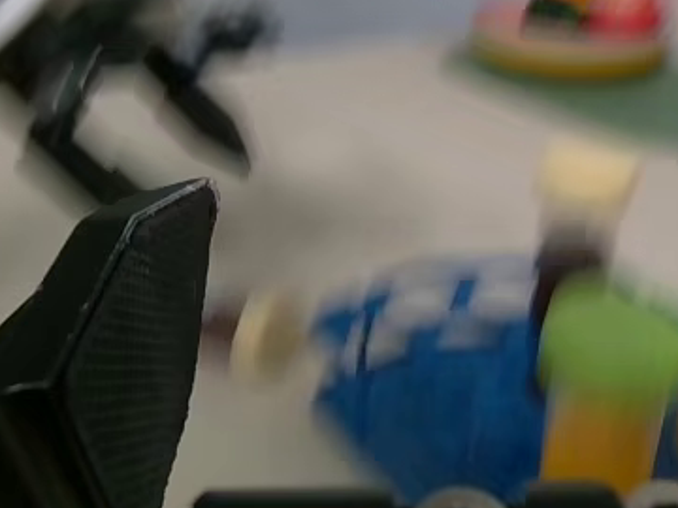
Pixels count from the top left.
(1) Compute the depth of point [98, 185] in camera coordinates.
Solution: It's about 26.9 cm away.
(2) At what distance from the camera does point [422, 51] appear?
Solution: Looks like 76.7 cm.
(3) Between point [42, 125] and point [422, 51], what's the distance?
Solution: Roughly 57.0 cm in a straight line.
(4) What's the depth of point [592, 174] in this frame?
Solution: It's 23.9 cm away.
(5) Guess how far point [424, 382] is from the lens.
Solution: I'd say 26.7 cm.
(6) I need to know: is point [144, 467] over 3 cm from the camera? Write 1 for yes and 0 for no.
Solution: 1
